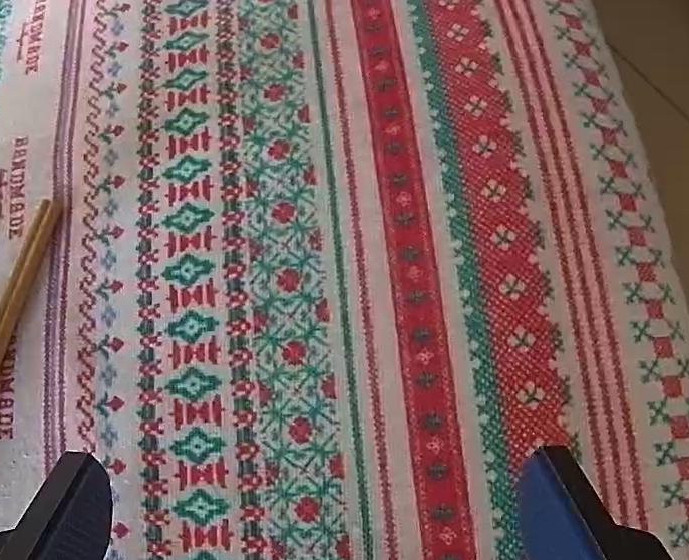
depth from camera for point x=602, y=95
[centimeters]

22.6 centimeters

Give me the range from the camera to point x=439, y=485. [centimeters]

19.1 centimeters

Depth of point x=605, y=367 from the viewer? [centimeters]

19.4 centimeters

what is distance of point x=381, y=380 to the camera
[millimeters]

205 millimeters

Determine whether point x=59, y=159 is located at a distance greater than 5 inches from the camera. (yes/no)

Yes

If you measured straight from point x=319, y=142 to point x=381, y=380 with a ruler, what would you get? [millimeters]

81 millimeters

